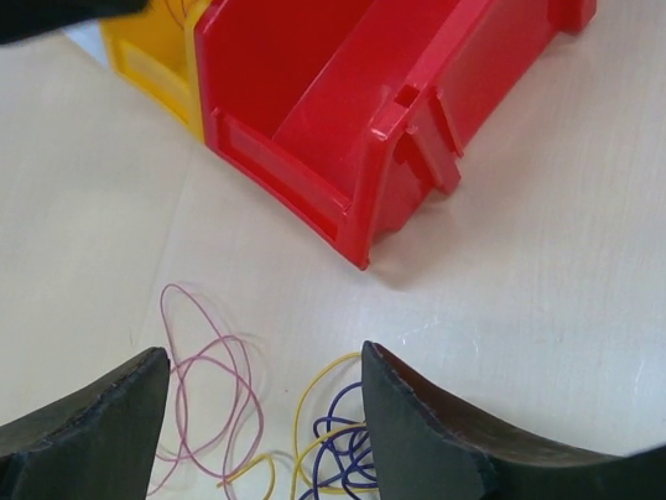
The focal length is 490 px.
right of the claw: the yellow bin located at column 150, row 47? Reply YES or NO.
NO
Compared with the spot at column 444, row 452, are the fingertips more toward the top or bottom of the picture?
top
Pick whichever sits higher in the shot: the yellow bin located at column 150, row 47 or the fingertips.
the yellow bin located at column 150, row 47
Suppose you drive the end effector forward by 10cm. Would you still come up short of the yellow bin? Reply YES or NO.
YES
